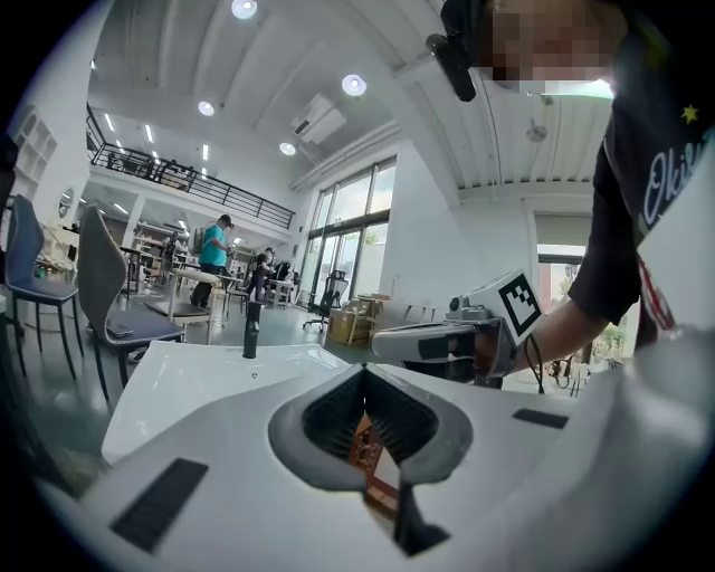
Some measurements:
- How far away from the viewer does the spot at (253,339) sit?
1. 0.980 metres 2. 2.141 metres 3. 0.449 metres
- 3.
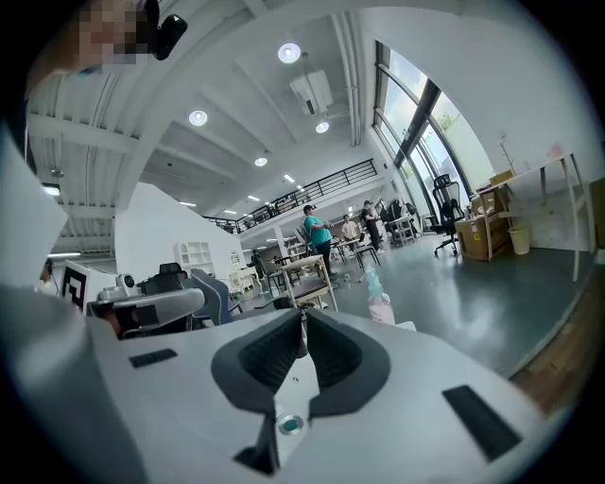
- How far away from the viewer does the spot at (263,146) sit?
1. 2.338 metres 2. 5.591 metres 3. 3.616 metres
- 2.
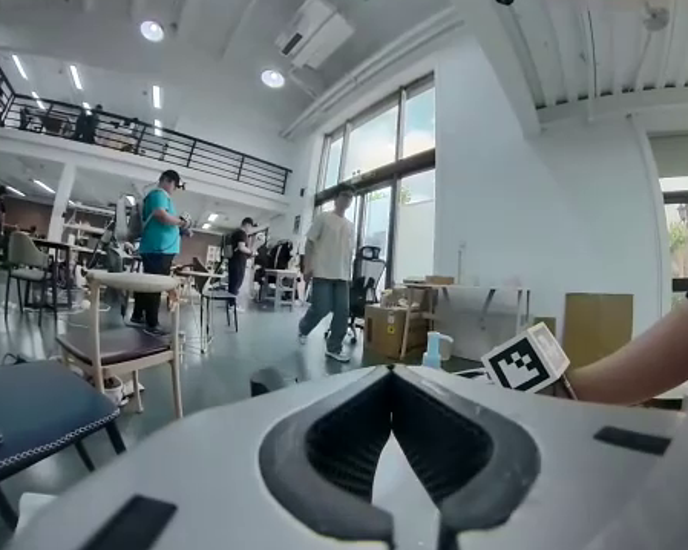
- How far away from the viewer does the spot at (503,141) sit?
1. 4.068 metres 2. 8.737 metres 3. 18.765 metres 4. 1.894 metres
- 4.
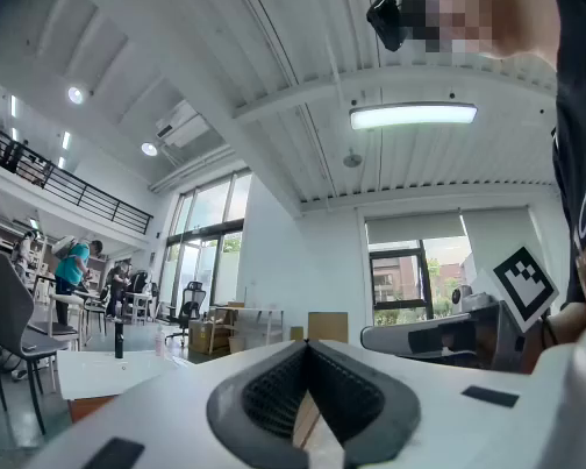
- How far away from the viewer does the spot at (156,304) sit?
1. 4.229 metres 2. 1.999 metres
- 1.
